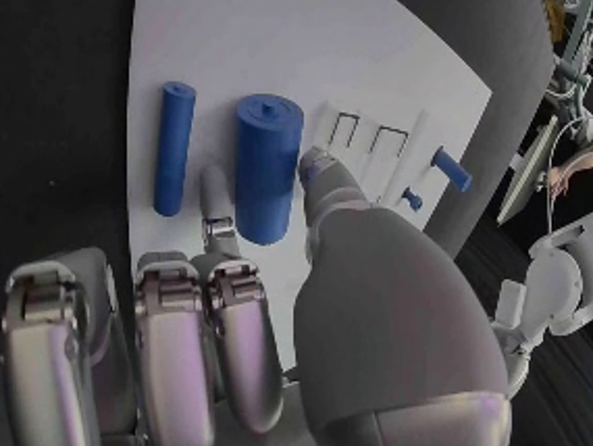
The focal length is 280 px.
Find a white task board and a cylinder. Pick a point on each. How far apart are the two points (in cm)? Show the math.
White task board: at (234, 1), depth: about 10.7 cm
Cylinder: at (177, 98), depth: about 10.3 cm
Gap in the image plane: about 4.4 cm
Depth gap = 10.7 - 10.3 = 0.4 cm
Straight-line distance = sqrt(gap in the image plane^2 + depth gap^2) = sqrt(4.4^2 + 0.4^2) = 4.4 cm
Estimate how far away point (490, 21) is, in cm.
22.6
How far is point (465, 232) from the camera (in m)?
0.622
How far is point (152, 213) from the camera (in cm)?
14.1
